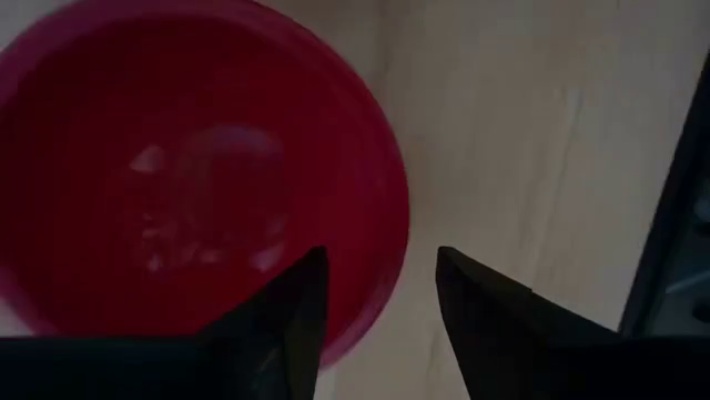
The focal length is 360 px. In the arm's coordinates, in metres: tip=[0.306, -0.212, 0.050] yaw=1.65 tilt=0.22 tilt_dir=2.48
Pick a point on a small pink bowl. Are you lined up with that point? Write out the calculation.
Small pink bowl: pixel (189, 167)
Where the gripper would land: (363, 223)
Gap right in the picture ~ -0.070 m
Gap up in the picture ~ 0.027 m
Picture right, in the arm's axes = (cos(yaw), sin(yaw)) = (cos(1.65), sin(1.65)) = (-0.079, 0.997)
Picture up, in the arm's axes = (-sin(yaw), cos(yaw)) = (-0.997, -0.079)
Move = gap right * picture right + gap up * picture up = -0.070 * (-0.079, 0.997) + 0.027 * (-0.997, -0.079) = (-0.021, -0.072) m
Target = tip + move = (0.306, -0.212) + (-0.021, -0.072) = (0.285, -0.284) m
Distance to move = sqrt((-0.021)**2 + (-0.072)**2) = 0.075 m
Lined up (within 0.02 m)? 0.075 >= 0.02, so no
